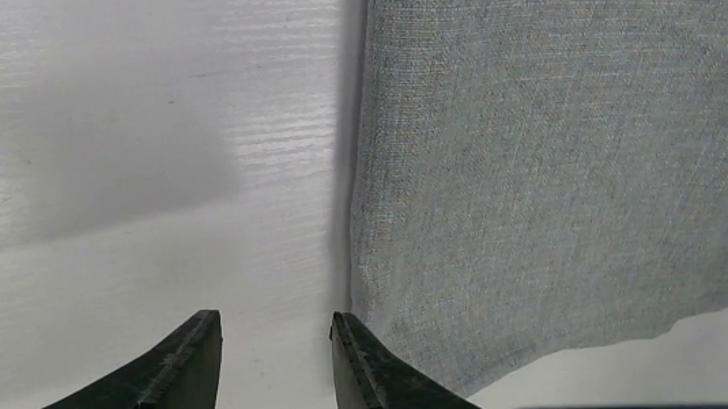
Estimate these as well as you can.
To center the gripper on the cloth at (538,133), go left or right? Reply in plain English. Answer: The answer is right.
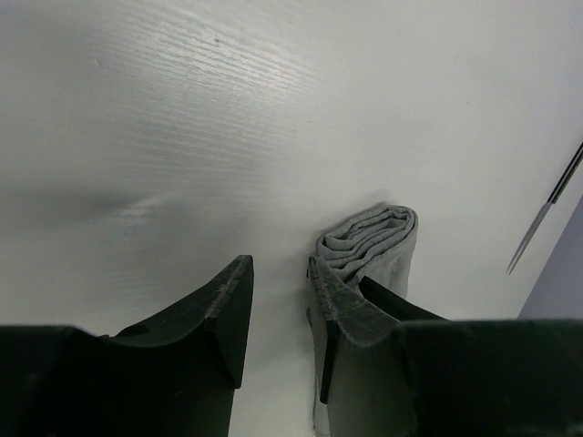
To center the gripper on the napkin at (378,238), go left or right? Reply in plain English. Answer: The answer is right.
